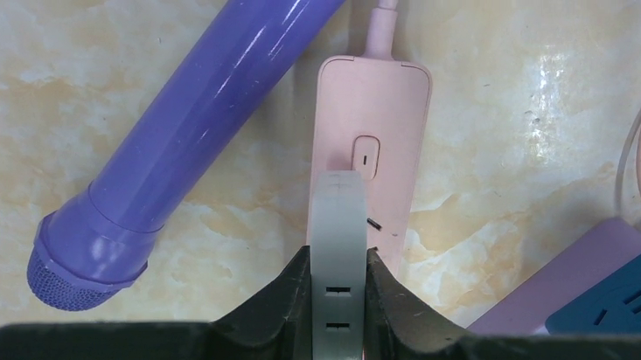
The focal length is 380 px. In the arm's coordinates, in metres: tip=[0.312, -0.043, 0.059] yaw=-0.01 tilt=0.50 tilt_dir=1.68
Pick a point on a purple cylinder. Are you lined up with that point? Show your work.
Purple cylinder: at (95, 238)
Spot straight below the gripper: (337, 258)
Offset right in the image ≈ -0.105 m
Offset up in the image ≈ 0.002 m
Image right, in the arm's axes = (cos(yaw), sin(yaw)) = (cos(-0.01), sin(-0.01)) = (1.000, -0.010)
Image up, in the arm's axes = (-sin(yaw), cos(yaw)) = (0.010, 1.000)
Move = offset right * image right + offset up * image up = -0.105 * (1.000, -0.010) + 0.002 * (0.010, 1.000) = (-0.105, 0.003) m
Goal = tip + move = (0.312, -0.043) + (-0.105, 0.003) = (0.207, -0.040) m
Length of the move = sqrt((-0.105)^2 + 0.003^2) = 0.105 m
Lined up (within 0.02 m)? 0.105 >= 0.02, so no
